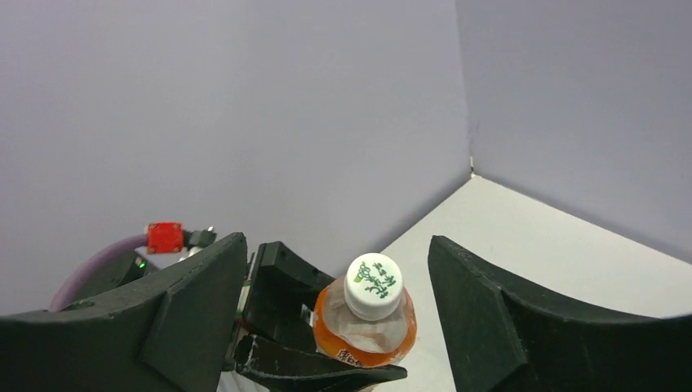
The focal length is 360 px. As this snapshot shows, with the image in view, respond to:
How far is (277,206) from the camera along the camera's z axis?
26.33 inches

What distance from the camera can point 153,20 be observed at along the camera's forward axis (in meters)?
0.452

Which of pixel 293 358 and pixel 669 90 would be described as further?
pixel 669 90

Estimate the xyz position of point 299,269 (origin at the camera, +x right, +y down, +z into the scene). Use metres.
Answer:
(-0.033, 0.056, 0.268)

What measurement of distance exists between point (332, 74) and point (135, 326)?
611 millimetres

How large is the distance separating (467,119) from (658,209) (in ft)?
1.402

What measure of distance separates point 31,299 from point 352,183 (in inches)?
21.91

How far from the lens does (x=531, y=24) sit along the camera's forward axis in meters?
0.634

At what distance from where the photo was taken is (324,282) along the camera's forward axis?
27.9cm

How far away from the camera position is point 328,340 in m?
0.218

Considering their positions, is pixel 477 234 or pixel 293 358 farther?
pixel 477 234

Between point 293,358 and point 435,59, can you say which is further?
point 435,59

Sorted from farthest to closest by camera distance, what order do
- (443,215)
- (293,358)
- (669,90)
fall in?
(443,215) → (669,90) → (293,358)

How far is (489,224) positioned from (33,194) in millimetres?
854

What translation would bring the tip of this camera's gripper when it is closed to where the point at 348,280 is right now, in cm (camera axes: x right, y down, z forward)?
(0.6, 2.6, 3.5)

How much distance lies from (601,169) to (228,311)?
0.793 m

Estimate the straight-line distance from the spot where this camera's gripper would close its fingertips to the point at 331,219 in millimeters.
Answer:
613

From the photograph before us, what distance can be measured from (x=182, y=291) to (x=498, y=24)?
77.4cm

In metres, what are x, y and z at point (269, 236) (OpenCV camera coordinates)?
(-0.142, 0.079, 0.685)

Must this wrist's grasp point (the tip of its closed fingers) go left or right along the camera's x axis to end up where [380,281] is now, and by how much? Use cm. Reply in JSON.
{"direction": "right", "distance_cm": 2.2}

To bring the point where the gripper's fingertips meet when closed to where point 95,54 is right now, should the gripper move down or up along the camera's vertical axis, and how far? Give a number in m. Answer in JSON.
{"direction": "up", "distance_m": 0.193}

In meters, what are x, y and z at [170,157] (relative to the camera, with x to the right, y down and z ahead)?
(-0.258, -0.057, 0.527)

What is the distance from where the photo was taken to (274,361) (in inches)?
8.71

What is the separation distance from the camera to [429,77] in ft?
2.520

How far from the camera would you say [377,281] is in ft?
0.600

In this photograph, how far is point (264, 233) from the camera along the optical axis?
67.5 centimetres

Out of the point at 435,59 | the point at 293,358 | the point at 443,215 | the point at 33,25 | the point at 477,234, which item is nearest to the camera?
the point at 293,358
